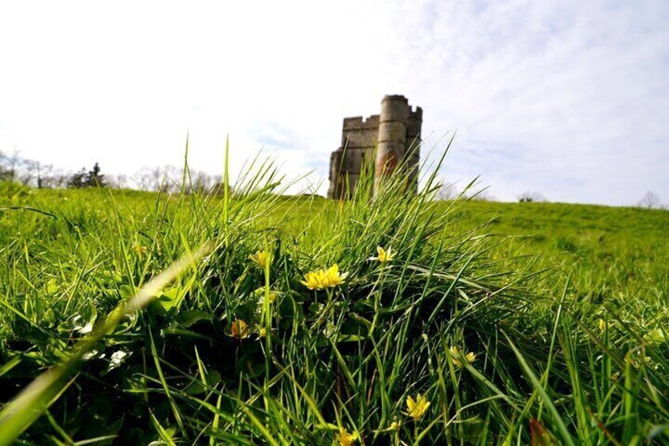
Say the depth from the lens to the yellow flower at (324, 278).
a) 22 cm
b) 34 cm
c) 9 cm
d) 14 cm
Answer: b
